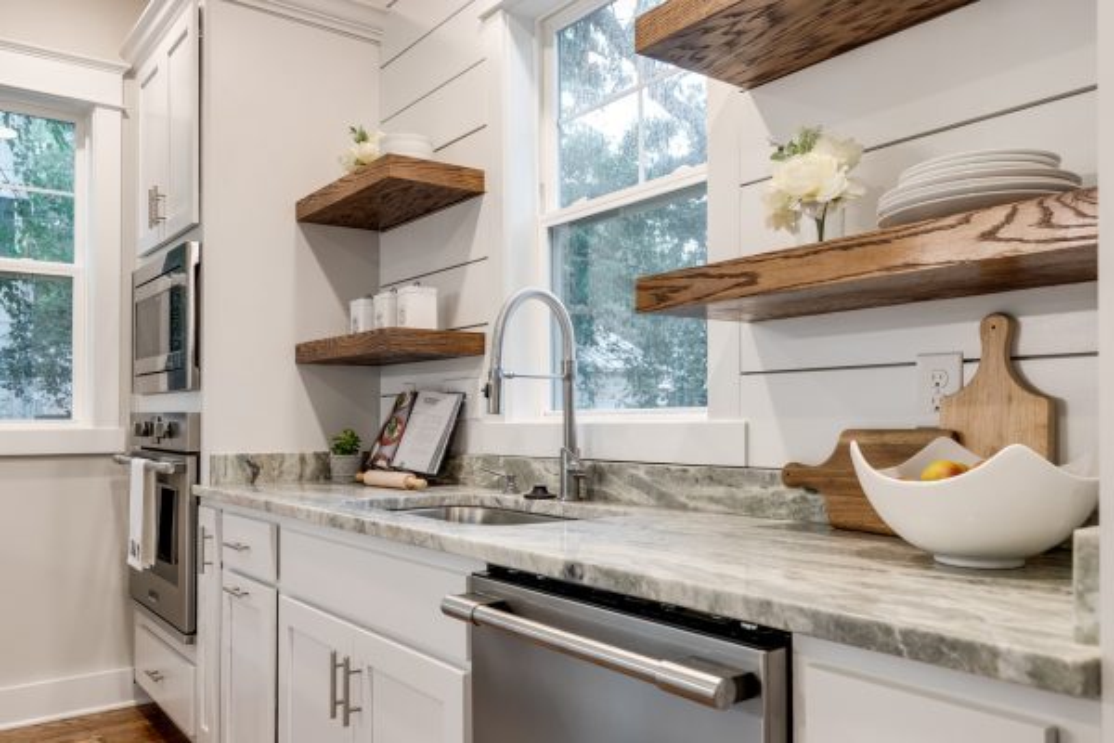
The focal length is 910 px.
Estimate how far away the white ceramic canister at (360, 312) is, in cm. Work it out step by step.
Edges: (360, 297), (360, 332)
Actual span: about 10.8 cm
Apparent span = 332 - 297 = 35 px
Distance from the camera = focal length * actual span / apparent span = 910 * 10.8 / 35 = 280.8 cm
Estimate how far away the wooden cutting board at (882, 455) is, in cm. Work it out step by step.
Edges: (782, 480), (956, 436)
Actual span: about 29.7 cm
Apparent span = sqrt((956 - 782)^2 + (480 - 436)^2) = 179 px
Distance from the camera = focal length * actual span / apparent span = 910 * 29.7 / 179 = 151.0 cm
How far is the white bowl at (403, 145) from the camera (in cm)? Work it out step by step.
Edges: (378, 142), (433, 148)
Actual span: about 15.7 cm
Apparent span = sqrt((433 - 378)^2 + (148 - 142)^2) = 55 px
Distance from the camera = focal length * actual span / apparent span = 910 * 15.7 / 55 = 259.8 cm
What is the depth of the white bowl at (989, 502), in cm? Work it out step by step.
Edges: (856, 477), (1098, 502)
Actual span: about 28.1 cm
Apparent span = sqrt((1098 - 856)^2 + (502 - 477)^2) = 243 px
Distance from the camera = focal length * actual span / apparent span = 910 * 28.1 / 243 = 105.2 cm
